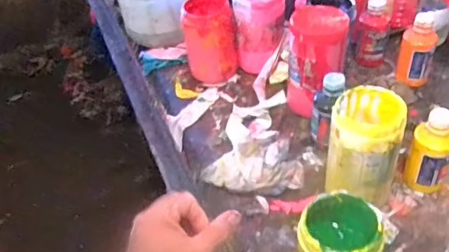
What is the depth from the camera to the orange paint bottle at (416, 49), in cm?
87.5
